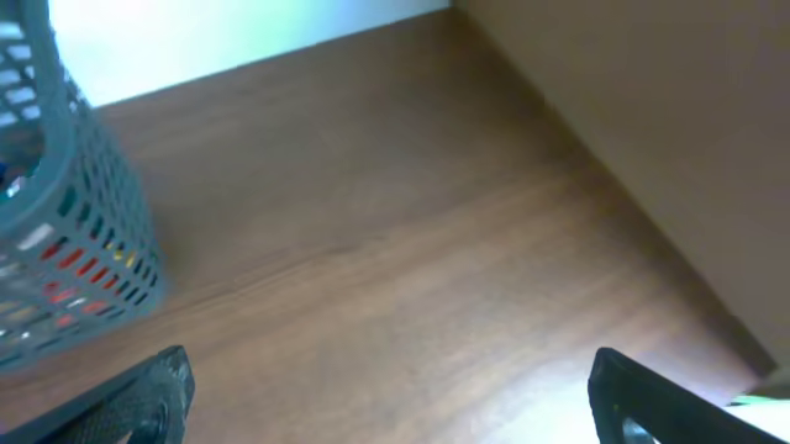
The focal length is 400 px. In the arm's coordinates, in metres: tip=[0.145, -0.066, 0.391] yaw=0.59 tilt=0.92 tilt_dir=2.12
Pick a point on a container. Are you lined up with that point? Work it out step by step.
Container: at (75, 247)
Going straight down, the gripper lands at: (374, 420)
Error right in the image: about -0.251 m
Error up in the image: about 0.120 m
Image right, in the arm's axes = (cos(yaw), sin(yaw)) = (cos(0.59), sin(0.59)) = (0.831, 0.556)
Image up, in the arm's axes = (-sin(yaw), cos(yaw)) = (-0.556, 0.831)
Move = error right * image right + error up * image up = -0.251 * (0.831, 0.556) + 0.120 * (-0.556, 0.831) = (-0.275, -0.040) m
Goal = tip + move = (0.145, -0.066) + (-0.275, -0.040) = (-0.130, -0.106) m
Distance to move = sqrt((-0.275)^2 + (-0.040)^2) = 0.278 m
Lined up (within 0.02 m)? 0.278 >= 0.02, so no
